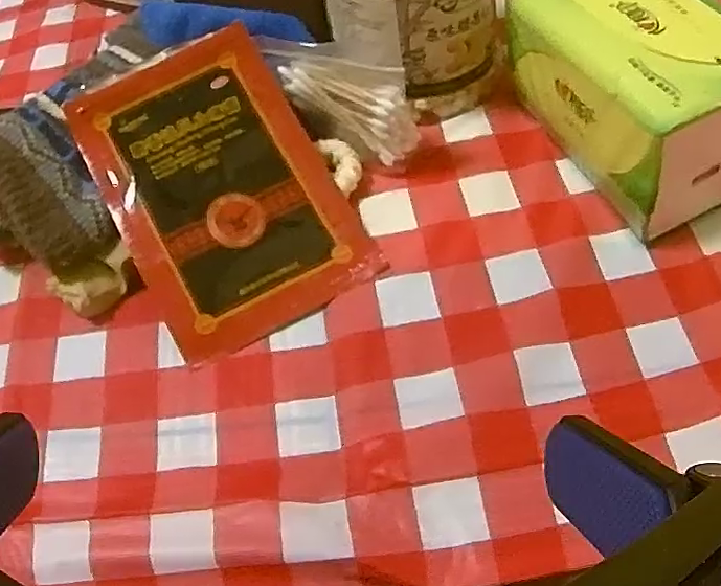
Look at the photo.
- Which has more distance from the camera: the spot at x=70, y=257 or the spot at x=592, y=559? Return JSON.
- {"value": "spot at x=70, y=257"}
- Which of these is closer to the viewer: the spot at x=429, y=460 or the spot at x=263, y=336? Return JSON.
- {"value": "spot at x=429, y=460"}
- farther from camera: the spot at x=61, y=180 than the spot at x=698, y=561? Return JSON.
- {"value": true}
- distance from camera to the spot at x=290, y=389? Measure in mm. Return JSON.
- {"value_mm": 350}
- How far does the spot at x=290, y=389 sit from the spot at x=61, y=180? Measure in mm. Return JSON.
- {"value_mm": 158}
